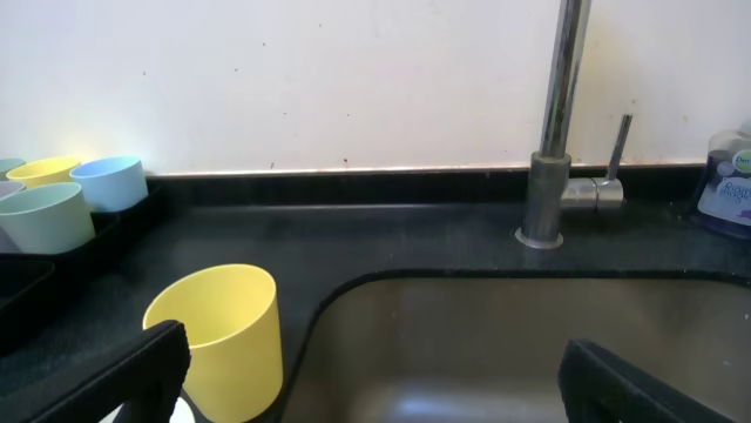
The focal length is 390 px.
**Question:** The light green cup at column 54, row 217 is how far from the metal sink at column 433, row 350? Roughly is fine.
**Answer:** Around 0.41 m

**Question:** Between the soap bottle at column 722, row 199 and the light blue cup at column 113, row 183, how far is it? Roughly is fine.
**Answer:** Around 0.68 m

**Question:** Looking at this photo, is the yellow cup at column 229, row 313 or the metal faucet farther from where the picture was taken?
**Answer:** The metal faucet

